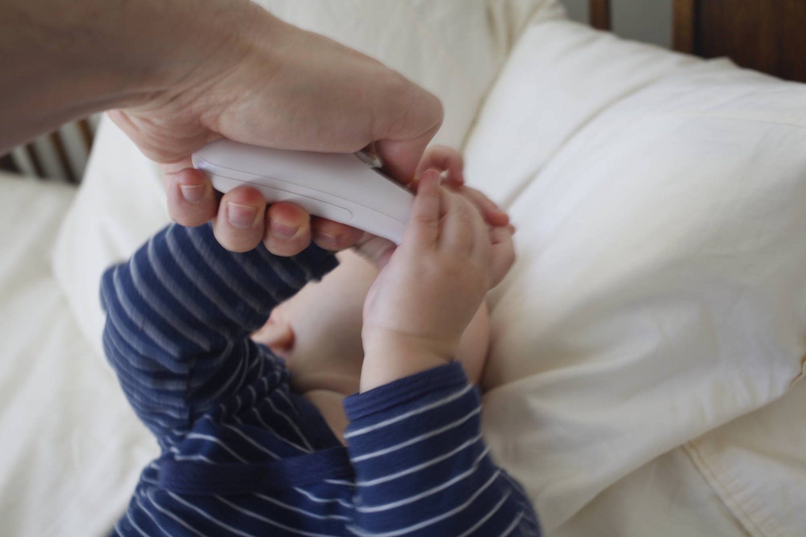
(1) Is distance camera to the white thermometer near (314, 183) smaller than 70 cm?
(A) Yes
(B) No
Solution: A
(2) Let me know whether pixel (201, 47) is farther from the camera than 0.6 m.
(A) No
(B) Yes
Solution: A
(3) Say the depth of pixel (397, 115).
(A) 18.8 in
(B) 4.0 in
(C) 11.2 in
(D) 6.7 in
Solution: A
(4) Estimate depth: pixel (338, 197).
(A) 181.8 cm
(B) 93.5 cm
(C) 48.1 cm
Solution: C
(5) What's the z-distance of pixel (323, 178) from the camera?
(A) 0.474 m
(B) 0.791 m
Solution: A
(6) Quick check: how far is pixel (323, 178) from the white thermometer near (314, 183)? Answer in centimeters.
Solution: 0.5 cm.
